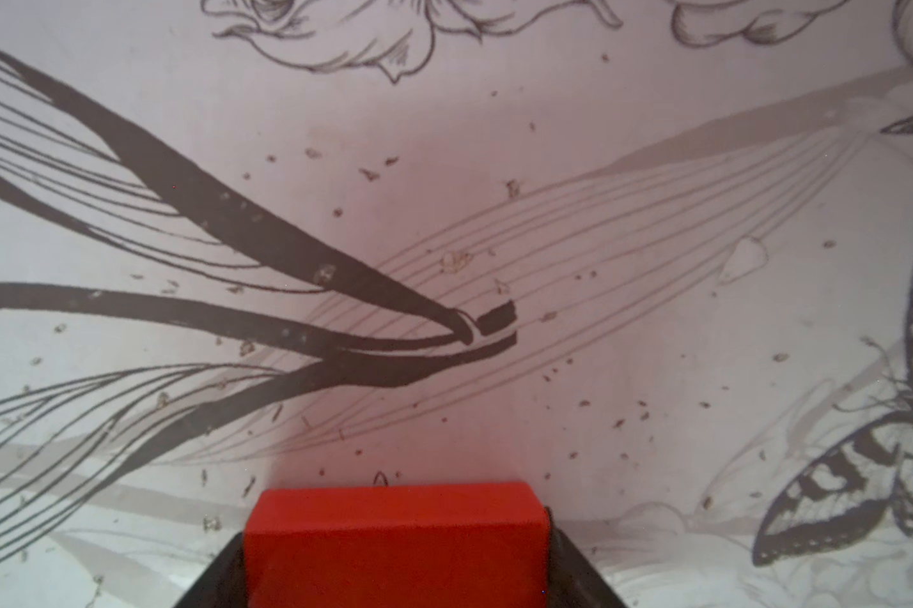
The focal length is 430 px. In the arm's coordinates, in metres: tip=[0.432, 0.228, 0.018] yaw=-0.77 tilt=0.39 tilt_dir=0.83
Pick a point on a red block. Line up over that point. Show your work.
Red block: at (396, 573)
Where the gripper would land: (399, 558)
Error right in the picture ~ 0.000 m
Error up in the picture ~ 0.003 m
Picture right, in the arm's axes = (cos(yaw), sin(yaw)) = (cos(-0.77), sin(-0.77)) = (0.718, -0.696)
Picture up, in the arm's axes = (-sin(yaw), cos(yaw)) = (0.696, 0.718)
Move = error right * picture right + error up * picture up = 0.000 * (0.718, -0.696) + 0.003 * (0.696, 0.718) = (0.002, 0.002) m
Target = tip + move = (0.432, 0.228) + (0.002, 0.002) = (0.434, 0.230) m
Length of the move = sqrt(0.002**2 + 0.002**2) = 0.003 m
Lined up already (within 0.02 m)? 0.003 < 0.02, so yes
